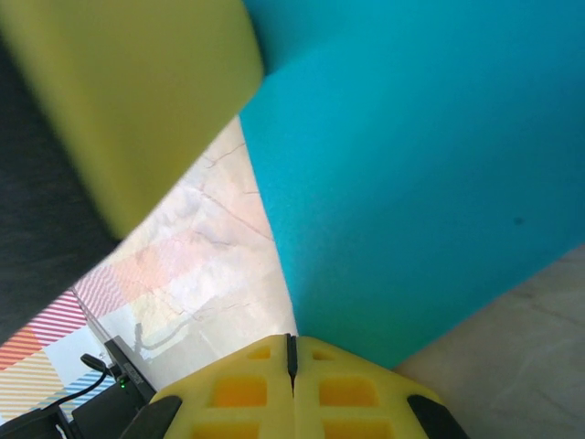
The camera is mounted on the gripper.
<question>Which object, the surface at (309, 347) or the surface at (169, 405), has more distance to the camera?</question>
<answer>the surface at (309, 347)</answer>
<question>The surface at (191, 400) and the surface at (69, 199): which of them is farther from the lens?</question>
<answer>the surface at (191, 400)</answer>
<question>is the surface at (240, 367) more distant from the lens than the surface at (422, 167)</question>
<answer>yes</answer>
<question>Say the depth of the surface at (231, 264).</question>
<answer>~109 mm</answer>
